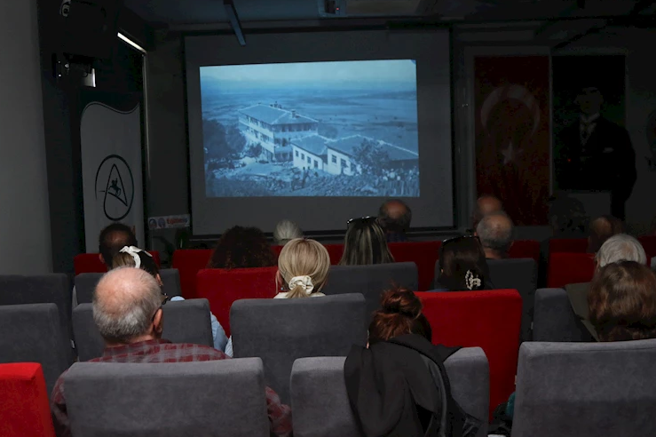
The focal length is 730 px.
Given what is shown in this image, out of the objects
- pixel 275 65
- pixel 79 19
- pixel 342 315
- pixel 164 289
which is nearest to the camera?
pixel 342 315

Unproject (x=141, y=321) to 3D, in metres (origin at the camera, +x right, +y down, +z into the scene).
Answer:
(-0.56, 0.31, 2.18)

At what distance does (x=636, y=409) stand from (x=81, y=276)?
2865 mm

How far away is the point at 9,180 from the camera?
514 centimetres

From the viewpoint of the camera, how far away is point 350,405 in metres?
1.94

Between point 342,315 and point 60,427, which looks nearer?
point 60,427

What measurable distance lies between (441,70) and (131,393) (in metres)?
8.14

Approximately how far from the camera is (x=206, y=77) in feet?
30.9

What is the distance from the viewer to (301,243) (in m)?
3.22

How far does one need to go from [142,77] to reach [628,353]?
27.7 ft

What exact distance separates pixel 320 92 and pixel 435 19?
5.70ft

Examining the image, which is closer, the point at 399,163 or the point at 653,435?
the point at 653,435

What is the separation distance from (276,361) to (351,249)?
1.54 m

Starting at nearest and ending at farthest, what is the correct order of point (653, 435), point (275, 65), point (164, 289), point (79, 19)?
point (653, 435) → point (164, 289) → point (79, 19) → point (275, 65)

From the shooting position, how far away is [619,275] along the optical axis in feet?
8.00

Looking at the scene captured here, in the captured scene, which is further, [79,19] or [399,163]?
[399,163]

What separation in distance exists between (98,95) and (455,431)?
18.5ft

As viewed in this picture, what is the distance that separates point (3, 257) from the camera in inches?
199

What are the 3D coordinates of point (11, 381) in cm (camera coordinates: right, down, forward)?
(-80, 41, 184)

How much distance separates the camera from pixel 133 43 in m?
8.77

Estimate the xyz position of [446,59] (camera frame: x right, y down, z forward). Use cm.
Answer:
(152, -204, 939)

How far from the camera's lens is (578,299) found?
3.07 meters

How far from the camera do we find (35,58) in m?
5.61
